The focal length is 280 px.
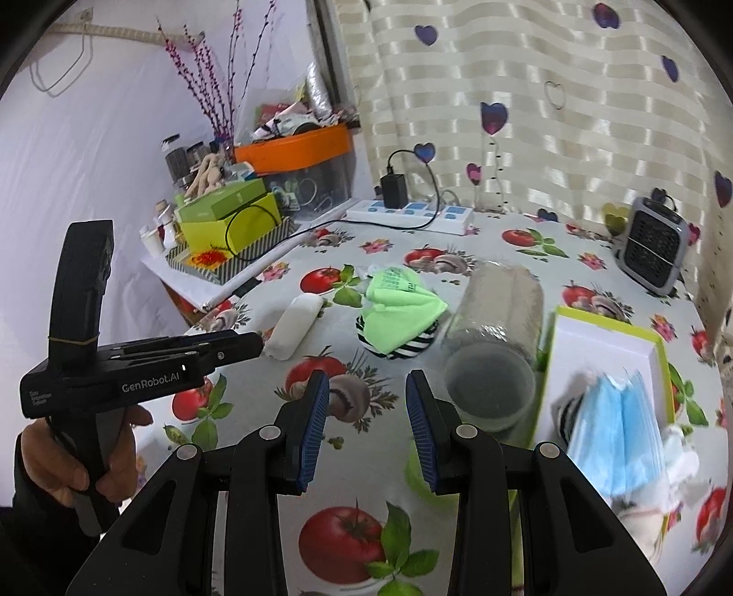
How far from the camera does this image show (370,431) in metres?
0.229

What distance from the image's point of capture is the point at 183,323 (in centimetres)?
105.2

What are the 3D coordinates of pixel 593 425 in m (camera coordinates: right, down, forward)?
(0.156, 0.080, 0.131)

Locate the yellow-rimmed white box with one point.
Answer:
(609,339)

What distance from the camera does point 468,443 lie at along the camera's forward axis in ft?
0.234

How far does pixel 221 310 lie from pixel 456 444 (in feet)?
1.419

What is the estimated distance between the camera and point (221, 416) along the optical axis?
261 mm

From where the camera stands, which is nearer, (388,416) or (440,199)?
(388,416)

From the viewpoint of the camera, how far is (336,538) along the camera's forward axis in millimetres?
158

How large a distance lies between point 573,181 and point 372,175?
473mm

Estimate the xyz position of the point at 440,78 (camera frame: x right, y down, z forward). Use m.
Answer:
(0.143, -0.437, 0.390)

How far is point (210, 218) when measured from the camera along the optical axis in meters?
0.502

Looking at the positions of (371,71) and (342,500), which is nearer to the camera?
(342,500)

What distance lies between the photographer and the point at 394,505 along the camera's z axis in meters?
0.174

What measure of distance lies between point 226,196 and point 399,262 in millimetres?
384

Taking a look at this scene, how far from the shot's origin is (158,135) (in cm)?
69.0

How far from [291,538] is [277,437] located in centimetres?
16.6

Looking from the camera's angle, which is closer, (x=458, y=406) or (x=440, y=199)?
(x=458, y=406)
